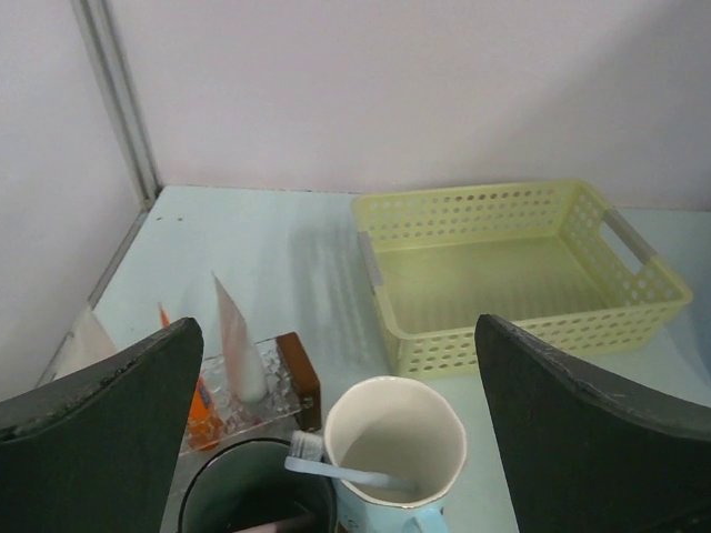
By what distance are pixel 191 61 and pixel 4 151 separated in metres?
0.248

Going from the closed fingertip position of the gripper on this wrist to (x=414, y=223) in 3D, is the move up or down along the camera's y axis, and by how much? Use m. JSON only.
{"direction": "up", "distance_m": 0.072}

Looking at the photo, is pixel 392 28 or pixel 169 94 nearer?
pixel 392 28

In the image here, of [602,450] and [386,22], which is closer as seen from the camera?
[602,450]

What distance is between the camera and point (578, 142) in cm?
64.8

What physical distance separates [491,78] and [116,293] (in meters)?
0.521

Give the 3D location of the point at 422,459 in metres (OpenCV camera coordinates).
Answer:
(0.044, 0.126, 0.313)

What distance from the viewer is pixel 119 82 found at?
605 mm

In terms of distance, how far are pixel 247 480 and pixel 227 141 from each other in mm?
486

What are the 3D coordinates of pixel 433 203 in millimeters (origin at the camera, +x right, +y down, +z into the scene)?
(93, -75, 576)

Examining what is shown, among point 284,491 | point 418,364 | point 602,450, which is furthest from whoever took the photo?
point 418,364

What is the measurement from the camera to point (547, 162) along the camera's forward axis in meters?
0.670

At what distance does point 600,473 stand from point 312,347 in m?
0.431

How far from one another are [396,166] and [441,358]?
331 millimetres

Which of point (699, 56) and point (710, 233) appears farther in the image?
point (710, 233)

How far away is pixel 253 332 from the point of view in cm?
50.8

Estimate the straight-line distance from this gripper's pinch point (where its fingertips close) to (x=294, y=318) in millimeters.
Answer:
383

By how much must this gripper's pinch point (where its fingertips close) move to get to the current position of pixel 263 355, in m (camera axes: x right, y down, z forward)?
(-0.073, 0.057, 0.258)

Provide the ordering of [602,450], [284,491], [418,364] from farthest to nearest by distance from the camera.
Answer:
[418,364] > [284,491] > [602,450]

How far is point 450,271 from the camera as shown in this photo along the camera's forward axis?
583mm

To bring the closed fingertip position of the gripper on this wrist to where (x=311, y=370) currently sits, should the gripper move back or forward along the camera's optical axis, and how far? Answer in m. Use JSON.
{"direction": "forward", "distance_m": 0.234}

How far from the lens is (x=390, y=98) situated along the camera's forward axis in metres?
0.618

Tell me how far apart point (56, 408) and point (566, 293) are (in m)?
0.567

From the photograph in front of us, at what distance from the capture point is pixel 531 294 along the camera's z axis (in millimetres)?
558

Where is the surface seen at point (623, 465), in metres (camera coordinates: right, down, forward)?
(0.040, 0.030, 0.072)

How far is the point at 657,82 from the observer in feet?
1.941

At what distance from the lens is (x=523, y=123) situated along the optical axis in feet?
2.079
